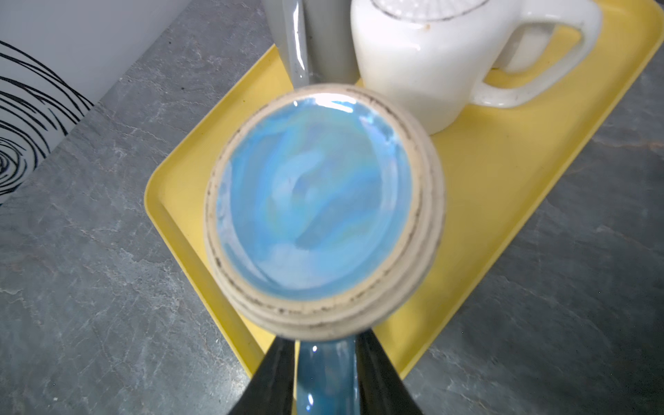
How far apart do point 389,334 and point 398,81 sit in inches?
5.96

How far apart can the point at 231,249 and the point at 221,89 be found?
0.253 m

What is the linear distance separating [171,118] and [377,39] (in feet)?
0.846

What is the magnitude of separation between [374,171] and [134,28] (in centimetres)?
48.9

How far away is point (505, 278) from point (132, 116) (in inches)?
16.50

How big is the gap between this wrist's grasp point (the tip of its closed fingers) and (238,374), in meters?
0.123

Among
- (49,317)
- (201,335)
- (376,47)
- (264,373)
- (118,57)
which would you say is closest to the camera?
(264,373)

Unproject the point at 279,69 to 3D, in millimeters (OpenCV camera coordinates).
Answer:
(-48, -139, 252)

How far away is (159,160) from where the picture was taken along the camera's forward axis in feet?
0.853

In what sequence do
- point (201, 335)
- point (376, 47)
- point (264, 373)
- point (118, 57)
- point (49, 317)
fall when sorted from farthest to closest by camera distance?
point (118, 57), point (49, 317), point (201, 335), point (376, 47), point (264, 373)

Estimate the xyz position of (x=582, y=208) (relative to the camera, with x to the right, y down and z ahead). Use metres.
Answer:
(0.171, 0.001, 0.153)

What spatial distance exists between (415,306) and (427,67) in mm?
137

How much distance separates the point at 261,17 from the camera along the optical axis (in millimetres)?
291

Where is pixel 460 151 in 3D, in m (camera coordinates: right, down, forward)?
(0.106, -0.040, 0.180)

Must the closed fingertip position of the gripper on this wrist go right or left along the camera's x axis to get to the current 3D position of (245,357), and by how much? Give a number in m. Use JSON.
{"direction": "left", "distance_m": 0.055}

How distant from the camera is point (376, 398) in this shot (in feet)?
0.201

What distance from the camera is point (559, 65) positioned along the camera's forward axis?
13.2 cm

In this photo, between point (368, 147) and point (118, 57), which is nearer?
point (368, 147)

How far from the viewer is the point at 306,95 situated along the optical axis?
9.2cm

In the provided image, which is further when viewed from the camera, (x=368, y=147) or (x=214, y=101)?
(x=214, y=101)

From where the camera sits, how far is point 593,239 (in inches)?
5.79

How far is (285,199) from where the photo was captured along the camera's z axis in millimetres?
84

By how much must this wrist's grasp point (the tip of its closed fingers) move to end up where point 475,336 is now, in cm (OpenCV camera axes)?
(9.7, 2.7, 5.3)

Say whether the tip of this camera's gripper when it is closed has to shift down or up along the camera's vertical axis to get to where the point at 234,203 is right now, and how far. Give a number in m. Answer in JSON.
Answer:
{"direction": "up", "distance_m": 0.051}

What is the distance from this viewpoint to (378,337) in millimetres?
156

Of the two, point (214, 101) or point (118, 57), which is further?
point (118, 57)

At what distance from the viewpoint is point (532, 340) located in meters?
0.140
